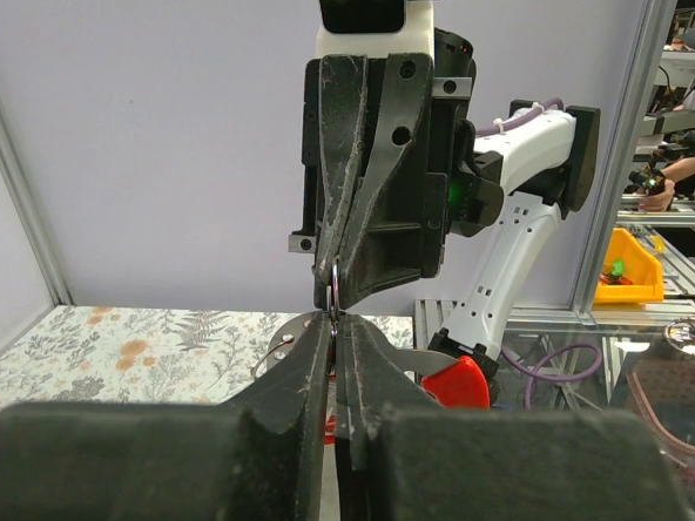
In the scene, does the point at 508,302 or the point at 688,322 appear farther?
the point at 688,322

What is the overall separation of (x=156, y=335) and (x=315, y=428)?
2.676ft

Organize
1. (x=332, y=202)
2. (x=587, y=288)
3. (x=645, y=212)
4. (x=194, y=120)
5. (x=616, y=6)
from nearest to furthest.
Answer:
(x=332, y=202) < (x=616, y=6) < (x=194, y=120) < (x=587, y=288) < (x=645, y=212)

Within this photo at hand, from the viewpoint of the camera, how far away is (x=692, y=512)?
1.615ft

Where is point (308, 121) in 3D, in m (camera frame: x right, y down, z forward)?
(-0.019, -0.067, 0.220)

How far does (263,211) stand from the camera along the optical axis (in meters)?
0.823

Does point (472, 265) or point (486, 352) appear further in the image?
point (472, 265)

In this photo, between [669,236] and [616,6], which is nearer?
[616,6]

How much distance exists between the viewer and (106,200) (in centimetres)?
84.2

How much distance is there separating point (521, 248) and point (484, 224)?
19.7cm

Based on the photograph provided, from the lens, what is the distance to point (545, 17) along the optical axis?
0.646 m

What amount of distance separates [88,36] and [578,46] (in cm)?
74.3

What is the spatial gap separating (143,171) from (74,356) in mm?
339

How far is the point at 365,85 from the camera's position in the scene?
0.652ft

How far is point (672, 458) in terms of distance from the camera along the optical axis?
551 mm

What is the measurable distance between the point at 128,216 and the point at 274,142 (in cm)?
32.4

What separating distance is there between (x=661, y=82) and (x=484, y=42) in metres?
0.461

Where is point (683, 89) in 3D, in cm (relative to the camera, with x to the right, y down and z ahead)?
(63.2, -32.0, 85.8)

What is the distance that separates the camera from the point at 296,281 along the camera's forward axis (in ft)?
2.892

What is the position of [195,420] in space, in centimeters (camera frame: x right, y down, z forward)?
(-1.1, 1.2, 3.3)

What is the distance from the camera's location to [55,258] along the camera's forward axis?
0.906 meters

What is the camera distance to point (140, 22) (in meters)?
0.697

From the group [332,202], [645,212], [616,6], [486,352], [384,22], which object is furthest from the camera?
[645,212]
